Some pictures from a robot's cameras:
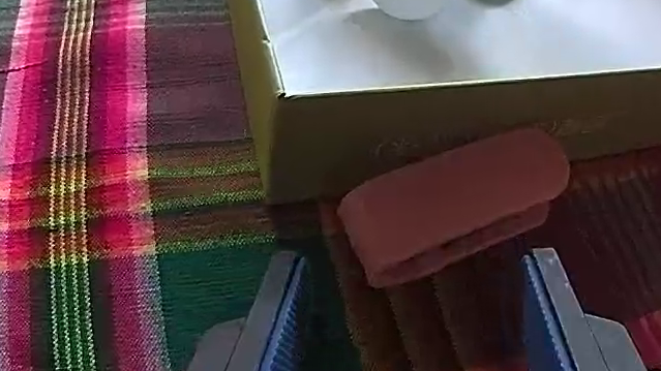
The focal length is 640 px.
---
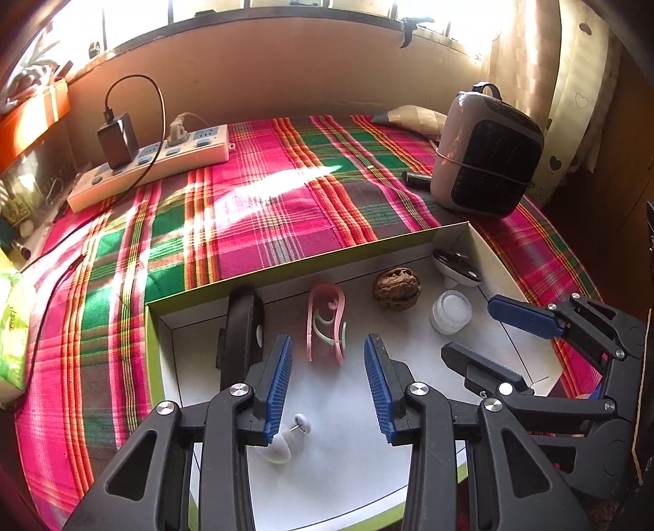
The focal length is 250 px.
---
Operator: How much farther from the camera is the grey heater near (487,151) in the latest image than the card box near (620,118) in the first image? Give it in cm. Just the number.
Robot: 2.4
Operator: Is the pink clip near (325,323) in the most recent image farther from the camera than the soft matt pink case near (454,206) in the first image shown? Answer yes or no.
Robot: yes
